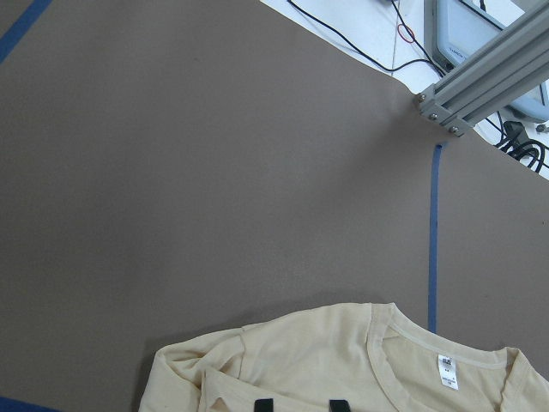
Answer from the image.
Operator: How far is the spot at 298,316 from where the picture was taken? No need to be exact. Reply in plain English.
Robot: Relative to the camera, the spot at 298,316 sits at a depth of 12 in.
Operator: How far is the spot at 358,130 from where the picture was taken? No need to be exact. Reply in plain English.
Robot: Relative to the camera, the spot at 358,130 sits at a depth of 16 in.
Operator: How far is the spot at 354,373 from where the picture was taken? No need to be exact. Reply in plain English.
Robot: Relative to the camera, the spot at 354,373 sits at a depth of 12 in.
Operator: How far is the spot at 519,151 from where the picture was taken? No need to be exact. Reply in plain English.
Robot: Relative to the camera, the spot at 519,151 sits at a depth of 28 in.
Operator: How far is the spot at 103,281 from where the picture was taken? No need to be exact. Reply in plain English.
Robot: Relative to the camera, the spot at 103,281 sits at a depth of 10 in.
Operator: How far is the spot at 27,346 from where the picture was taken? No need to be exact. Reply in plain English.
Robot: Relative to the camera, the spot at 27,346 sits at a depth of 9 in.
